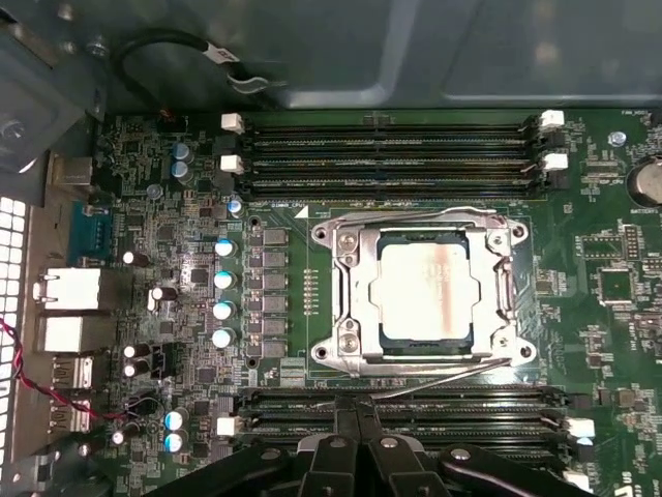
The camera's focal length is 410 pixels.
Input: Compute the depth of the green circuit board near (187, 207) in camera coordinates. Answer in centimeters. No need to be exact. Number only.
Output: 20
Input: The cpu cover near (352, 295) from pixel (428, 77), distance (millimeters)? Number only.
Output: 103
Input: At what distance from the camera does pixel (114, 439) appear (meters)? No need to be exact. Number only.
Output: 0.17
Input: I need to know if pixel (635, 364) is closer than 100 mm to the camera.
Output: Nope.
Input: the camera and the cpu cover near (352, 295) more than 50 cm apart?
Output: Nope.
